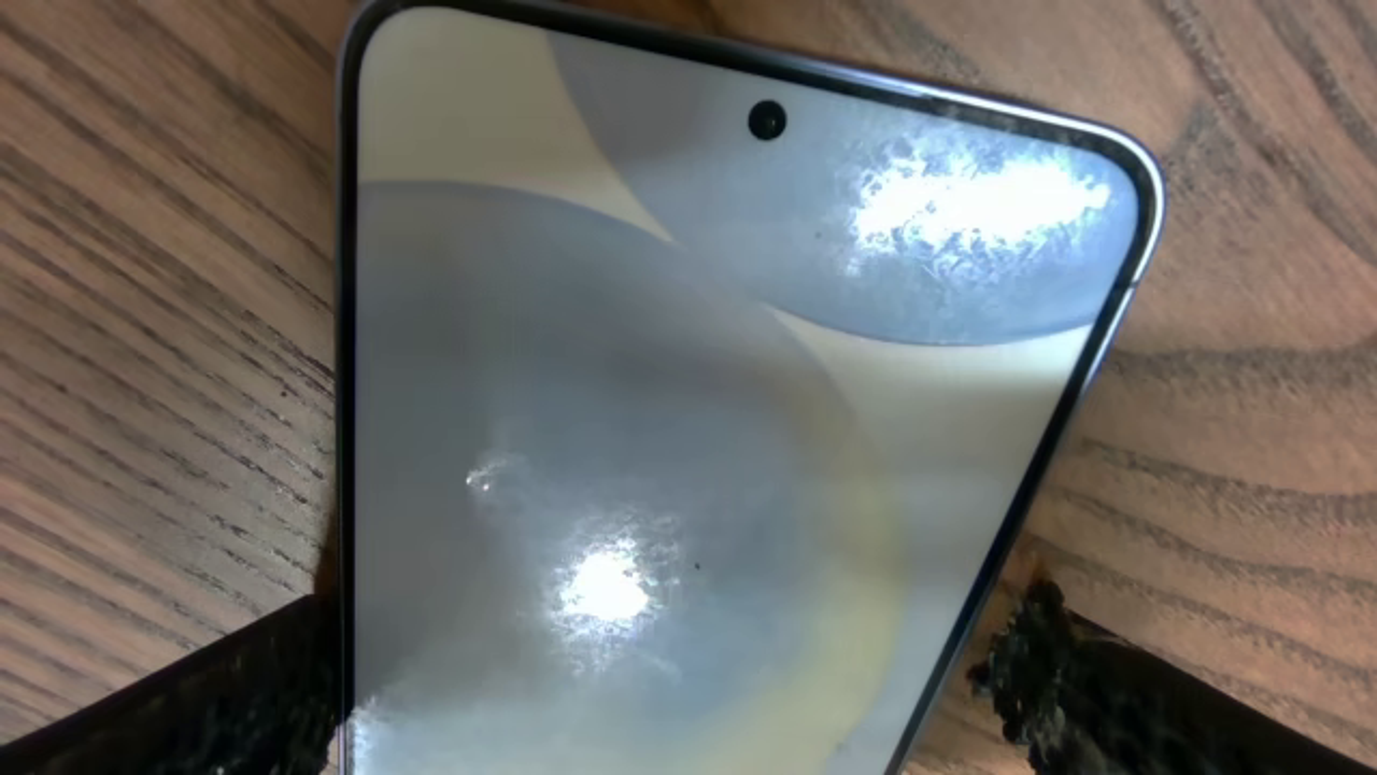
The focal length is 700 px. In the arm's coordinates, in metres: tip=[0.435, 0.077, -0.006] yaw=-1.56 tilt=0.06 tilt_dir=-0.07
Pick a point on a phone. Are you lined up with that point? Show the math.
Phone: at (739, 270)
Spot straight below the gripper: (683, 635)
Gap right in the image: about 0.005 m
Gap up in the image: about 0.051 m
Image right, in the arm's axes = (cos(yaw), sin(yaw)) = (cos(-1.56), sin(-1.56)) = (0.011, -1.000)
Image up, in the arm's axes = (-sin(yaw), cos(yaw)) = (1.000, 0.011)
Move = gap right * image right + gap up * image up = 0.005 * (0.011, -1.000) + 0.051 * (1.000, 0.011) = (0.051, -0.004) m
New position = tip + move = (0.435, 0.077) + (0.051, -0.004) = (0.486, 0.073) m
Length of the move = sqrt(0.051^2 + (-0.004)^2) = 0.051 m
Lined up (within 0.02 m)? 0.051 >= 0.02, so no
